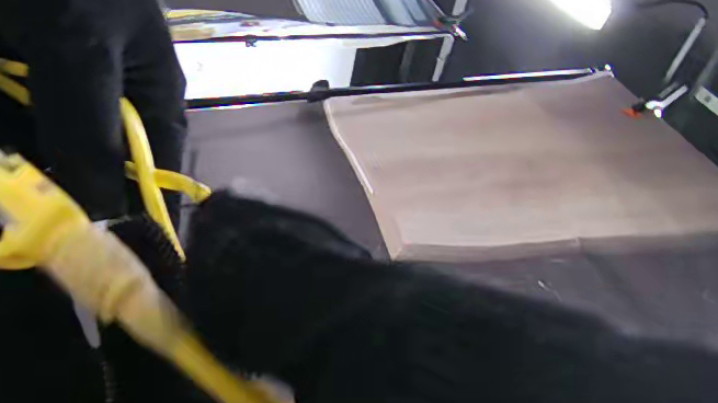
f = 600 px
**In three-dimensional space, how far apart are the point at column 231, row 144 and the point at column 407, row 253?**
Around 0.377m.

**What distance is the point at column 396, row 29 from the camera at?**
Around 1.833m.

**Range to the point at column 580, row 129?**
Around 1.149m.

**Estimate the distance that separates the point at column 396, row 29 and the point at column 147, row 62.**
Around 1.694m.

**dist the point at column 580, row 129 to the point at column 593, row 215?**
Around 0.261m.

**How far is the point at column 124, row 72 from me, looking through this camera?**
Around 0.200m.

